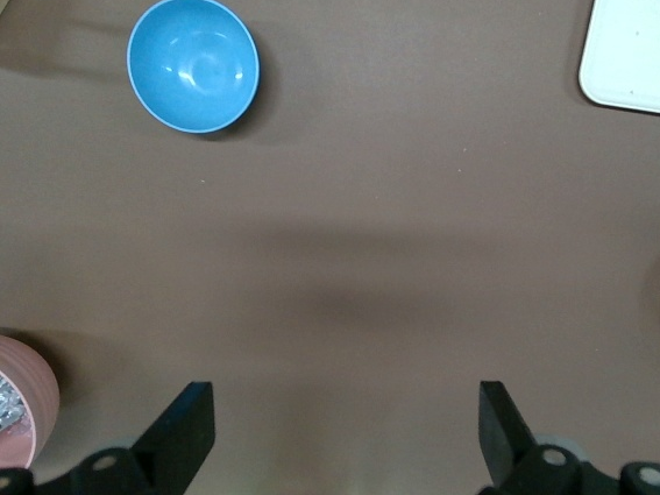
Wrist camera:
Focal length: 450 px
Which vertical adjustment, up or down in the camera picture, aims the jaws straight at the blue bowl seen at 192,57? Up
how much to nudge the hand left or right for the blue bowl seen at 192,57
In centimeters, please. Left by 19.1 cm
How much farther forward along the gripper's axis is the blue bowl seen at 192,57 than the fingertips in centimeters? 34.7 cm
